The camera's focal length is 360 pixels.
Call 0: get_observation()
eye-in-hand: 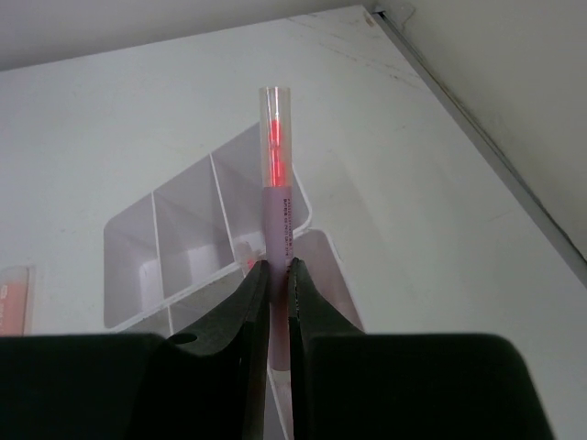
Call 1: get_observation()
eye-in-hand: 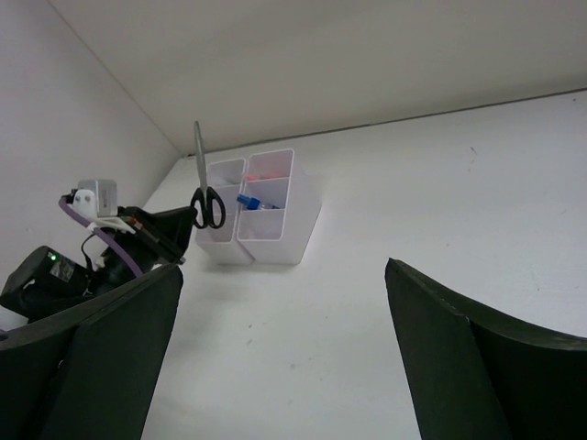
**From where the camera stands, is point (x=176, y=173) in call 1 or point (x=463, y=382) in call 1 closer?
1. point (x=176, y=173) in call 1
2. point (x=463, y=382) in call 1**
2.

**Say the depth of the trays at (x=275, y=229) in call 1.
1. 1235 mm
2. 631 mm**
2.

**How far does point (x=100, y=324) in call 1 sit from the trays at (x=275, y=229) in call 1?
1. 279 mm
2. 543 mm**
2.

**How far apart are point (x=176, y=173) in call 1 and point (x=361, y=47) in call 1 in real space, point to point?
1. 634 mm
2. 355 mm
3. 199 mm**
1.

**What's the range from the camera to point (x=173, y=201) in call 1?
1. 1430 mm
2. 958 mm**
2.

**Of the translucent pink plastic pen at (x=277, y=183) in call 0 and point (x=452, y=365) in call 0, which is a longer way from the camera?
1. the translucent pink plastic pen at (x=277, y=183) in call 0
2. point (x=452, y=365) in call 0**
1.

